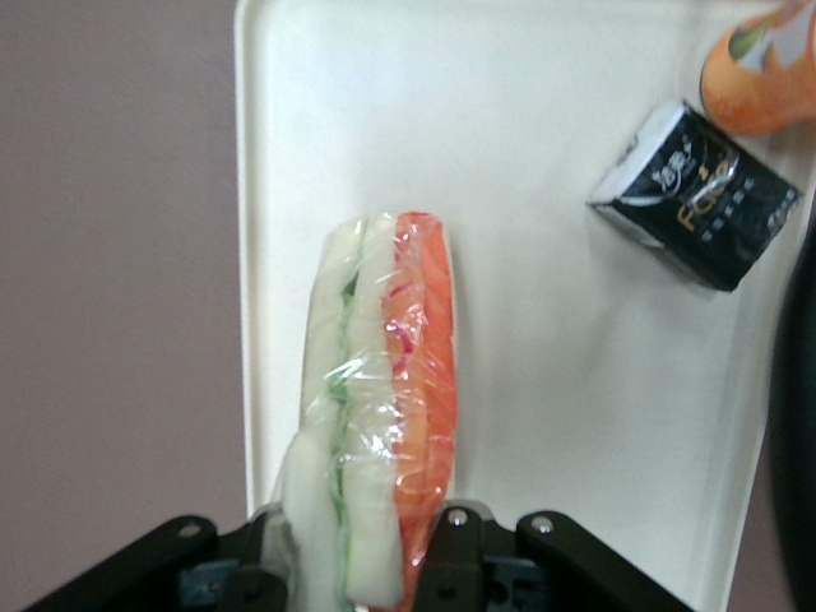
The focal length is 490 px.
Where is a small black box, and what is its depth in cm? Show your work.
Position in the image: (694, 193)
Edge pixels: (627, 146), (764, 249)
Apparent size = sqrt((764 - 627)^2 + (249 - 146)^2) = 171 px
Actual size ≈ 7.3 cm
Distance = focal length * actual size / apparent size = 490 * 7.3 / 171 = 20.9 cm
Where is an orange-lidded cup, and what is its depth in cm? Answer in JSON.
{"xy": [765, 68], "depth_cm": 19.2}
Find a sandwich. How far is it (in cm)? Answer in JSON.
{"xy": [379, 408], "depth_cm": 11.6}
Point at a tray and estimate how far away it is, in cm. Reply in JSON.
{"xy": [561, 370], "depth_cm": 24.9}
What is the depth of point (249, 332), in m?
0.24
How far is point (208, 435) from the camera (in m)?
0.26
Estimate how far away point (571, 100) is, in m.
0.22
